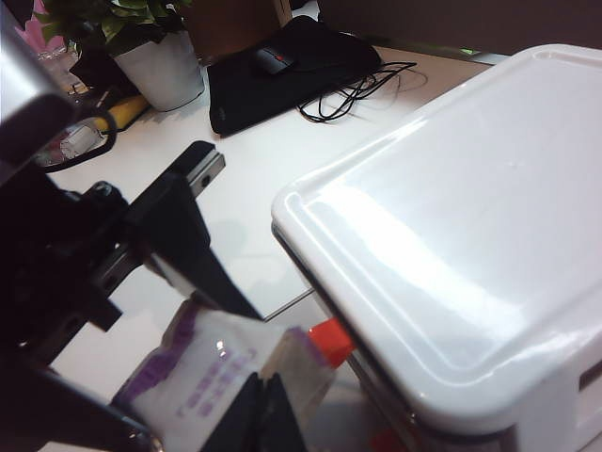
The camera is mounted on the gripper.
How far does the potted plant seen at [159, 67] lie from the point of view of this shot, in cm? roughly 79.3 cm
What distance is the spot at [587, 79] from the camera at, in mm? roughly 185 mm
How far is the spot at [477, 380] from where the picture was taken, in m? roughly 0.107 m
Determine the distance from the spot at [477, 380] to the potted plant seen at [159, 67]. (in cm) roughly 82.3 cm
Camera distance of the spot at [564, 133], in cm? roughly 16.3 cm
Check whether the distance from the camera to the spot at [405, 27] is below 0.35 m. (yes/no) no
